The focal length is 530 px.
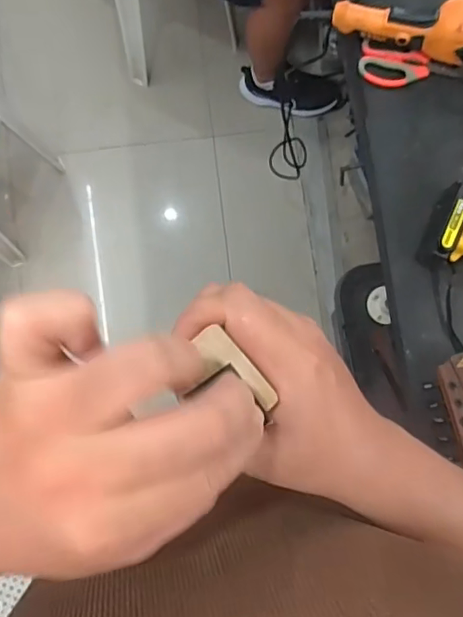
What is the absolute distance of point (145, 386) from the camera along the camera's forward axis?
0.179 meters

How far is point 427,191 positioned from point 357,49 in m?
0.245

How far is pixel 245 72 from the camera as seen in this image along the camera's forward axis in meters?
1.579

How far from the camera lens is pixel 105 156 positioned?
5.230 ft

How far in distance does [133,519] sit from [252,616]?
9.9 cm

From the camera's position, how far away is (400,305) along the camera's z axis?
0.767 meters

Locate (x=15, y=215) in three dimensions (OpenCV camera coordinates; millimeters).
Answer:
(-631, -260, 1567)

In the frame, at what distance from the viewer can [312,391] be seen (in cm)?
25.9

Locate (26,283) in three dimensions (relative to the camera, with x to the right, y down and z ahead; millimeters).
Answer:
(-617, -62, 1595)

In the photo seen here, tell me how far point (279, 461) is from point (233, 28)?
1548mm

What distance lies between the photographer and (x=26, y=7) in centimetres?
166.9

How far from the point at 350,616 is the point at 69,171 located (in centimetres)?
156.5

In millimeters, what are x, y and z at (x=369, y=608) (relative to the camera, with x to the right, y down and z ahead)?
(63, 140, 233)

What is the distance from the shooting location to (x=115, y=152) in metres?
1.594

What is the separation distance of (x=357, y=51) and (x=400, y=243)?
306mm

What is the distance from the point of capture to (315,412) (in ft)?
0.856

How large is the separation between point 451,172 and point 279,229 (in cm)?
78.5

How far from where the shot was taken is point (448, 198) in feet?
2.431
